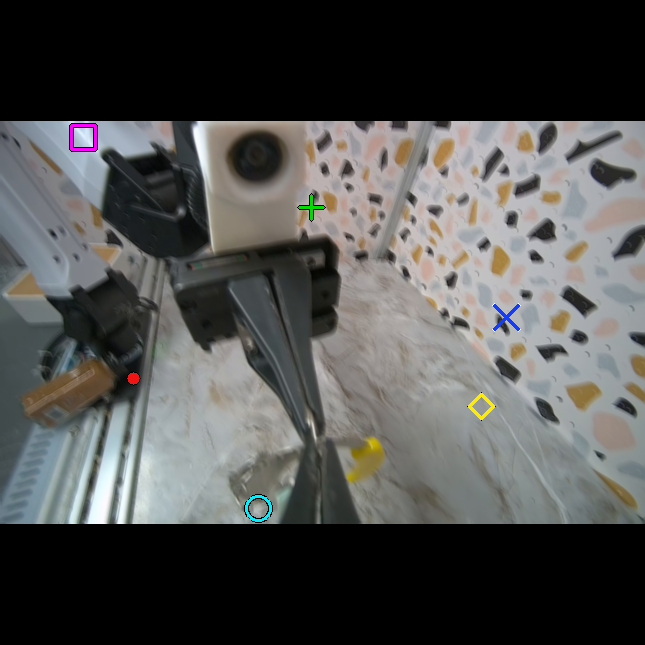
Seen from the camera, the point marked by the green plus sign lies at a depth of 70 centimeters.
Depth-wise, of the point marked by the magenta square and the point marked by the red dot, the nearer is the point marked by the magenta square.
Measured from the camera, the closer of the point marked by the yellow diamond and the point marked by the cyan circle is the point marked by the cyan circle.
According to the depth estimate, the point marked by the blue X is 56 centimeters from the camera.
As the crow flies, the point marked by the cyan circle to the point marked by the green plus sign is 69 centimeters.
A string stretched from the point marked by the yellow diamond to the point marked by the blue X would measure 22 centimeters.
